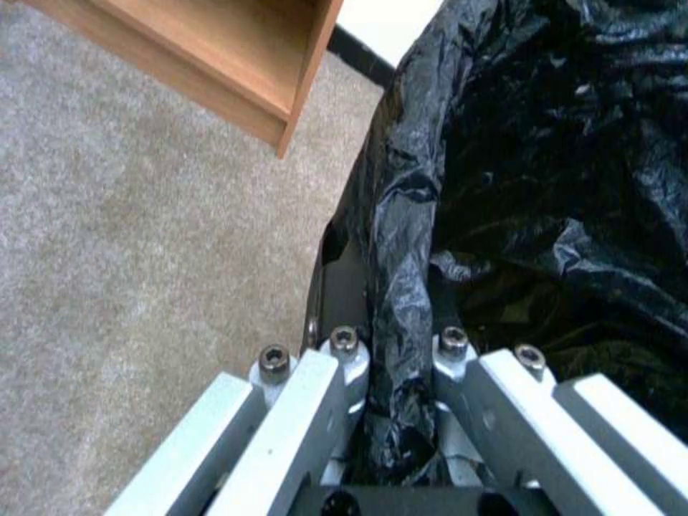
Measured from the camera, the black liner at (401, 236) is 3.9 inches away.
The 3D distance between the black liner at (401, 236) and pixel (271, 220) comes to 16.9 inches.
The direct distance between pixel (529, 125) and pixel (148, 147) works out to 17.8 inches.
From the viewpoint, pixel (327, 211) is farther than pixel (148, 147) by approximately 4.5 inches.
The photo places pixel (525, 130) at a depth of 7.4 inches.
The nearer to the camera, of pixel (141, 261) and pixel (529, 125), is pixel (529, 125).
